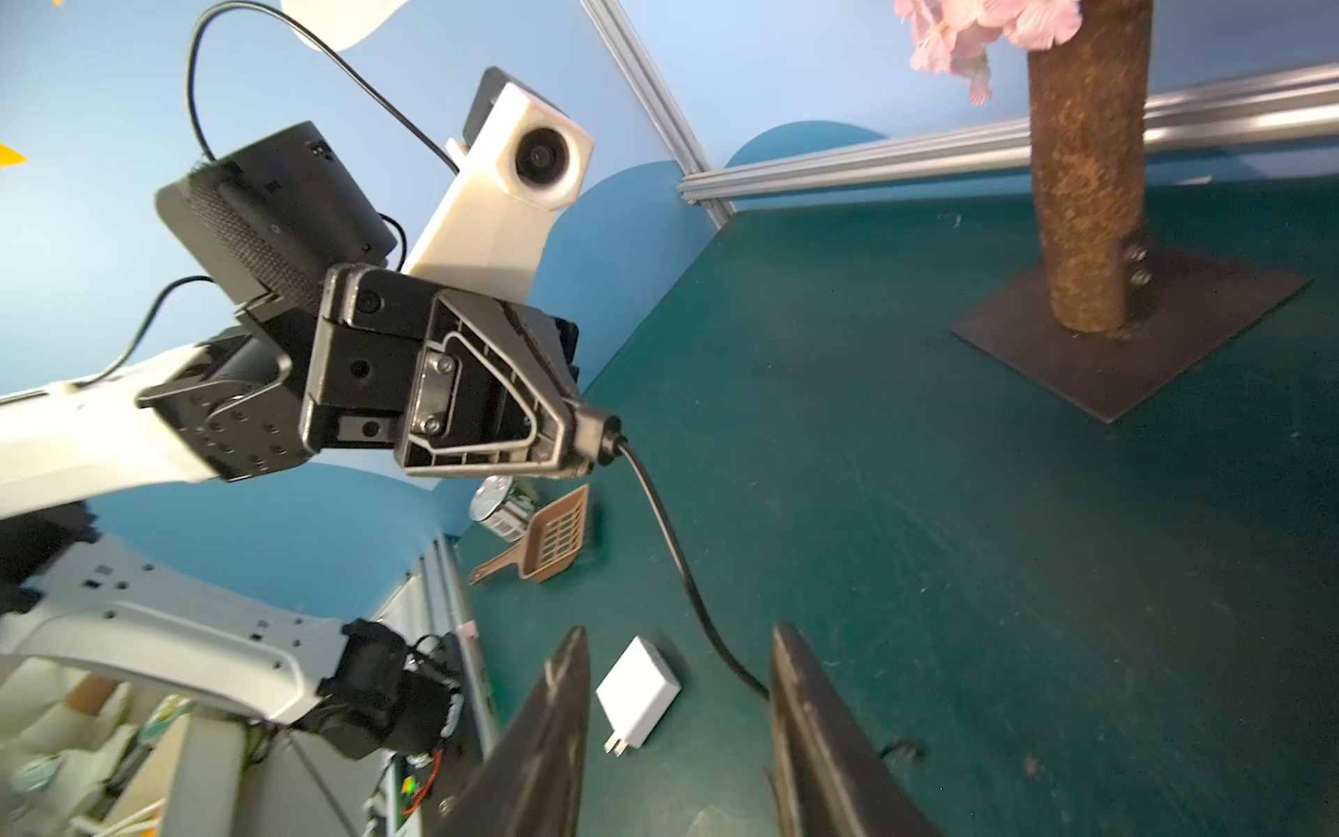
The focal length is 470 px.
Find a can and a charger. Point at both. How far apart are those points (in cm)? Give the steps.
Can: at (504, 503), depth ≈ 60.6 cm
Charger: at (639, 687), depth ≈ 36.8 cm
Gap in the image plane ≈ 20.6 cm
Depth gap = 60.6 - 36.8 = 23.8 cm
Total distance = √(gap in the image plane² + depth gap²) = √(20.6² + 23.8²) = 31.5 cm
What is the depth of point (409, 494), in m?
0.727
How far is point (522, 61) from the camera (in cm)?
69.0
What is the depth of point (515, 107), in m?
0.159
